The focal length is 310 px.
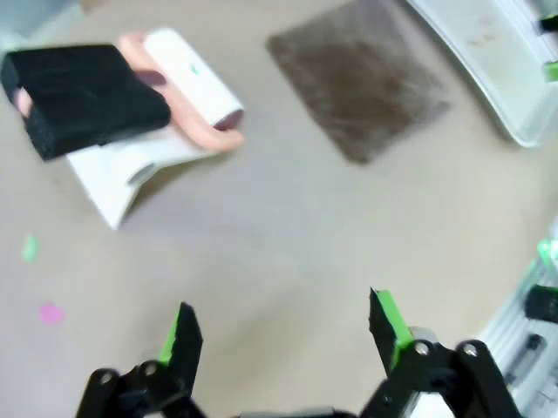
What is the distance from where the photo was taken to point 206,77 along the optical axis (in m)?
0.215

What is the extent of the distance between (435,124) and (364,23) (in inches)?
5.85

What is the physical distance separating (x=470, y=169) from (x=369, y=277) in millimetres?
189

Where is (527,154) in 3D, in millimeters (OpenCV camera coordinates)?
(363, -106, 364)

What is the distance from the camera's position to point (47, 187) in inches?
9.48

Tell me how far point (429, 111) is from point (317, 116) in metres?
0.137

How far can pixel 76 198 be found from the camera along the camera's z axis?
247 millimetres

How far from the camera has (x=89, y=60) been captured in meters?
0.147

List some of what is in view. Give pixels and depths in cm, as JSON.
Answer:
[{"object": "lint roller", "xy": [188, 75], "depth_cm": 20.8}]

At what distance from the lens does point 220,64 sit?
28.1 centimetres

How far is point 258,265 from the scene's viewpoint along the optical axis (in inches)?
10.95

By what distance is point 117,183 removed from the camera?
0.700 feet

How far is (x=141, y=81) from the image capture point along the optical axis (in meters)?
0.177

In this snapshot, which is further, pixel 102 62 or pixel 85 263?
pixel 85 263

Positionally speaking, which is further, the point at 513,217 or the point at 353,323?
the point at 513,217

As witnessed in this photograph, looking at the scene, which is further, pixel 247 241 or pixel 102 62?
pixel 247 241

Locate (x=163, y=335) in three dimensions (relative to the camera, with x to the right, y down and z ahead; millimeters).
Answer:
(-109, 99, 257)

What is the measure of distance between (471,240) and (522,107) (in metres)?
0.256
